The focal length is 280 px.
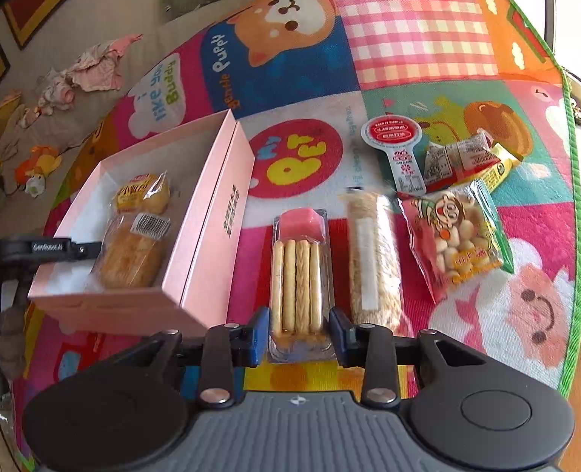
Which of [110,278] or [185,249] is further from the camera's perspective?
[110,278]

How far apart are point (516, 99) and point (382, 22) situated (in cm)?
19.0

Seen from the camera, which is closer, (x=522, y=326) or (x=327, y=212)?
(x=522, y=326)

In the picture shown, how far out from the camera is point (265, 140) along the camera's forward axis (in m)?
0.321

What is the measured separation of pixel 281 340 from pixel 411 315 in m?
0.085

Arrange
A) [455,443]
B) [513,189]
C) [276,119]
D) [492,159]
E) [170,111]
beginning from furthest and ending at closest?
[170,111] → [276,119] → [513,189] → [492,159] → [455,443]

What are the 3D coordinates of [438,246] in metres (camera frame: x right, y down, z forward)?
(0.092, 0.006, 0.158)

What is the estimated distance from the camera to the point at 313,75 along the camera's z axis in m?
0.311

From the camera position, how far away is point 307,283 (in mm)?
134

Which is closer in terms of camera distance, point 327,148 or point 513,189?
point 513,189

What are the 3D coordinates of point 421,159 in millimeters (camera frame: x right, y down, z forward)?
(120, -72, 233)

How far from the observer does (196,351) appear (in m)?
0.083

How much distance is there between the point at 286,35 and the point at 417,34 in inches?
6.52

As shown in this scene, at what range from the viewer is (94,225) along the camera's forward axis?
266mm

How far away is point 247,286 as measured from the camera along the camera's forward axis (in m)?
0.202

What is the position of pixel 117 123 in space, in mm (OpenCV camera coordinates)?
(-303, -199, 395)

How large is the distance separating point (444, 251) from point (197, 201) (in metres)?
0.159

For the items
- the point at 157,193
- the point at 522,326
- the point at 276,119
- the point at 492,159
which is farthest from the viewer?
the point at 276,119

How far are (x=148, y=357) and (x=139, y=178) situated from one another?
0.850 ft

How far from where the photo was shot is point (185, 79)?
0.344 metres

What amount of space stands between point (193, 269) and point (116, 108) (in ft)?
1.413

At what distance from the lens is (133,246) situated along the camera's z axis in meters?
0.214

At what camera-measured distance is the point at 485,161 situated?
0.172 metres
